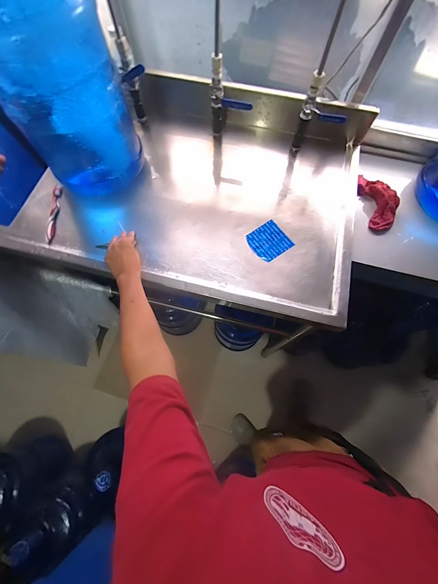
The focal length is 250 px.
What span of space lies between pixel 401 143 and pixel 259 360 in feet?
3.539

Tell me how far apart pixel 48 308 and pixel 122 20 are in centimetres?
93.9

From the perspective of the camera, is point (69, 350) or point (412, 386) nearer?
point (69, 350)

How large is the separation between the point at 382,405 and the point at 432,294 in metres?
0.846

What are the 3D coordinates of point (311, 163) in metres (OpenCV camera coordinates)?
(0.374, -0.517, 1.003)

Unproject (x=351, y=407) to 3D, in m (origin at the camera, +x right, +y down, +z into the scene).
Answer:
(0.710, 0.616, 1.331)

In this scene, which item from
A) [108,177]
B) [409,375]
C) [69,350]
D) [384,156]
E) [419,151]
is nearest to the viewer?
[108,177]

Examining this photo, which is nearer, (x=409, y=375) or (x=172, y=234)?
(x=172, y=234)

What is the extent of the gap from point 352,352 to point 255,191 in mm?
904

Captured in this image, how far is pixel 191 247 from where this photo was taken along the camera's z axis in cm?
65.4

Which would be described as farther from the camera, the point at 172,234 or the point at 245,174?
the point at 245,174

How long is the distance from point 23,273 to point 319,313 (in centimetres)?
93.9

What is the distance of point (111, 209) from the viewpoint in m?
0.704

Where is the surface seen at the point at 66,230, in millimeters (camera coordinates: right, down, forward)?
(-407, -164, 666)

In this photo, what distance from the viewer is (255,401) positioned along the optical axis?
131.5 cm

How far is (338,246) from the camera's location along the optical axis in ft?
2.130

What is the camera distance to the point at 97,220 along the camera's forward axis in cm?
68.5

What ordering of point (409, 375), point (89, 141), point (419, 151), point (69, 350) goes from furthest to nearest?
1. point (409, 375)
2. point (69, 350)
3. point (419, 151)
4. point (89, 141)

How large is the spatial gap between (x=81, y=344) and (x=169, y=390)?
1.021 m

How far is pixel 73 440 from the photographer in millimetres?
1201

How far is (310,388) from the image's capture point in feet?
4.474

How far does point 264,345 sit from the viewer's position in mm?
1331

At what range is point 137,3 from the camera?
27.03 inches
